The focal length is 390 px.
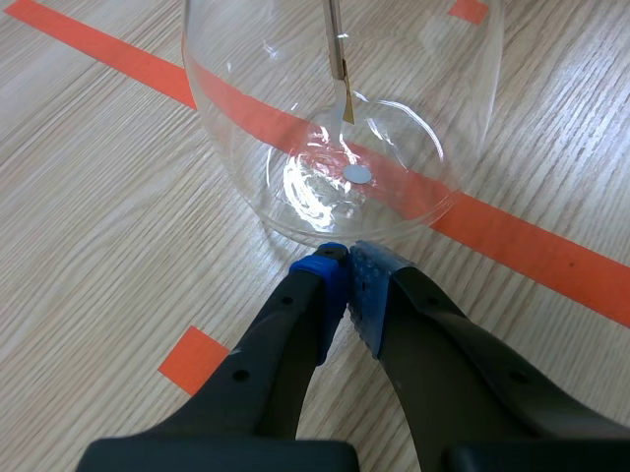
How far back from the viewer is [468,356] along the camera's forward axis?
0.070 metres

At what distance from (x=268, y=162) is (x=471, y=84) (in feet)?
0.325

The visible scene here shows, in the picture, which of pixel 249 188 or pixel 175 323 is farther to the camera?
pixel 249 188

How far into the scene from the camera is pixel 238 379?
0.223 feet

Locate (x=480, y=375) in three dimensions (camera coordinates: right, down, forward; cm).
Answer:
(2.8, 2.3, 6.6)

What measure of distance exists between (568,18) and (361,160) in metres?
0.125

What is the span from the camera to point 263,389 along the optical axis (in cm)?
6.4

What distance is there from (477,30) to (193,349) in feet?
0.647

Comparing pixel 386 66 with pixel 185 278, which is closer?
pixel 185 278

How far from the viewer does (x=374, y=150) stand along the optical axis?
16.6cm

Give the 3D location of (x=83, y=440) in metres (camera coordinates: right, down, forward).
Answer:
(-0.084, 0.070, 0.136)

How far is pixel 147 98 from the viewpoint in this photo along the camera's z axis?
0.708 ft

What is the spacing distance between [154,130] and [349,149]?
108 millimetres

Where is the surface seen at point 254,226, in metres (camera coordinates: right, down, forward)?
(-0.027, -0.007, 0.163)

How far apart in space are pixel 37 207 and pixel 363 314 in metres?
0.179

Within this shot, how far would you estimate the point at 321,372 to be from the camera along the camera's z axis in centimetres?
13.1

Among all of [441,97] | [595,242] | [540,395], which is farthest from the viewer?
[441,97]

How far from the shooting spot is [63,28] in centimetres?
27.0

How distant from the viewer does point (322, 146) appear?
0.563 ft

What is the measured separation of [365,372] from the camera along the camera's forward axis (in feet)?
0.422

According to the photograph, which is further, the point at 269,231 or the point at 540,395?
the point at 269,231

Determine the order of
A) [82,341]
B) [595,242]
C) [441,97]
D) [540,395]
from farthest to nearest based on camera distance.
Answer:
1. [441,97]
2. [82,341]
3. [595,242]
4. [540,395]
